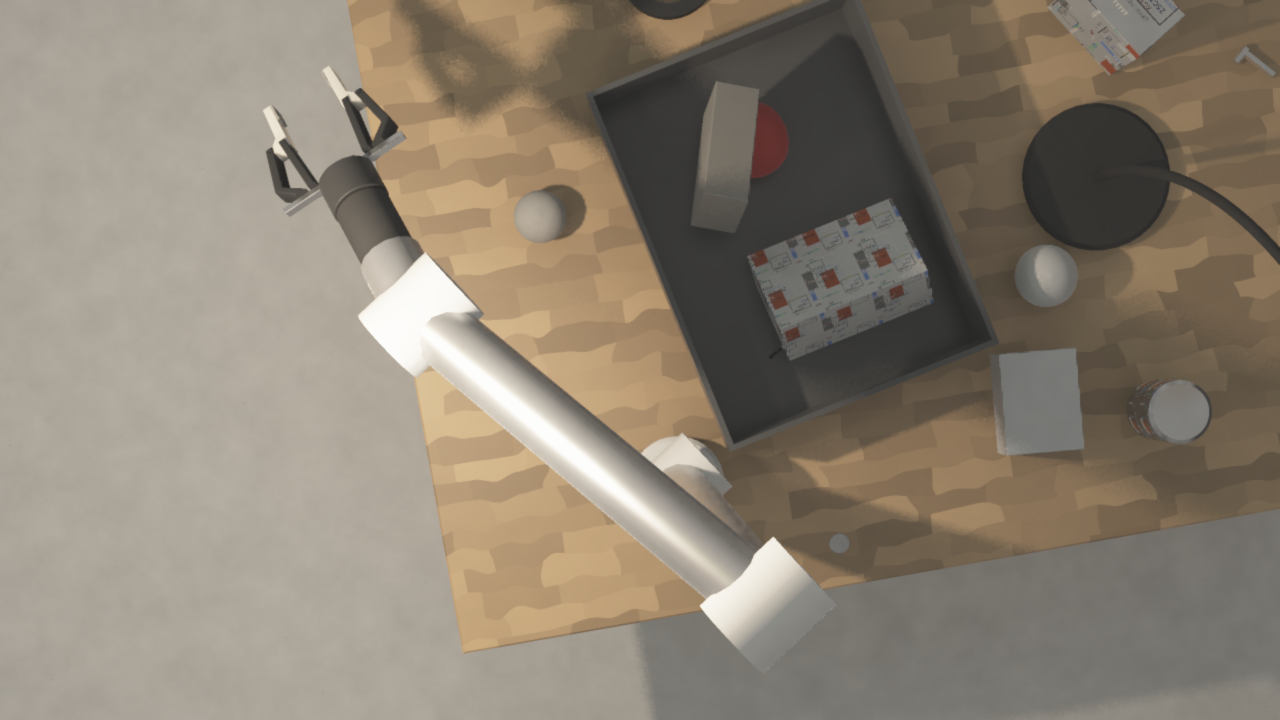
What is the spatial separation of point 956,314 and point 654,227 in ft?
1.116

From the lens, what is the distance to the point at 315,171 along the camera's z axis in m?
3.218

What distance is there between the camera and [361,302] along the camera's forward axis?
3.218m

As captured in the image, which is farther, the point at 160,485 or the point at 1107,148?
the point at 160,485

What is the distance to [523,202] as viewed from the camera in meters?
2.567

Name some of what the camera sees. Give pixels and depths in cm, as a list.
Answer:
- coin (839, 543): 261.1 cm
- ball (540, 216): 255.6 cm

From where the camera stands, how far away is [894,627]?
3.218 m

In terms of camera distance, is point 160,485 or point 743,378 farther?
point 160,485

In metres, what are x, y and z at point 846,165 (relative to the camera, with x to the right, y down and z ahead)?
(0.223, -0.211, 2.610)

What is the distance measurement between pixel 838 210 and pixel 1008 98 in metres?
0.221

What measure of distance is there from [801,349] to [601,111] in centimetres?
34.0

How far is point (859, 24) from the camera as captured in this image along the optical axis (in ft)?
8.292

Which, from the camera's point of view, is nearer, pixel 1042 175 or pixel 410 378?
pixel 1042 175

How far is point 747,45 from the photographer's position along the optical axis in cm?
260.0

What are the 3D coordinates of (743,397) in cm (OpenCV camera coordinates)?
(11.2, 4.1, 261.0)

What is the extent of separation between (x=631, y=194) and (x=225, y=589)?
102.5 cm

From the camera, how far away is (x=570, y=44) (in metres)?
2.613

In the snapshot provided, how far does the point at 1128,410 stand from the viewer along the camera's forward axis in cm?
259.7
